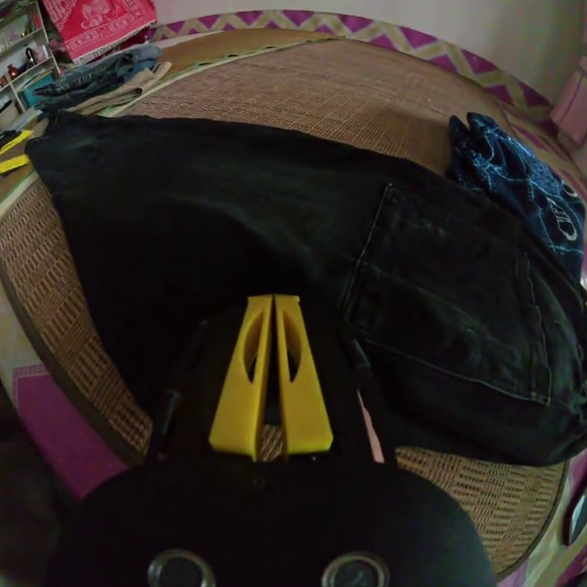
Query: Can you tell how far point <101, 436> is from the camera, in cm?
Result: Somewhere near 15 cm.
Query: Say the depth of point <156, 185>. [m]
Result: Roughly 0.26 m from the viewpoint.
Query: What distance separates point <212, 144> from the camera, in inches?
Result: Maybe 12 in.
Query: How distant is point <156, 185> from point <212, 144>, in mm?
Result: Roughly 102 mm in a straight line.
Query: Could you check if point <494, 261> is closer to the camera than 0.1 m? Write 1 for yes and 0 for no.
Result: 0
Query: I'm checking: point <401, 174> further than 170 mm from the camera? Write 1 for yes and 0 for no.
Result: 1
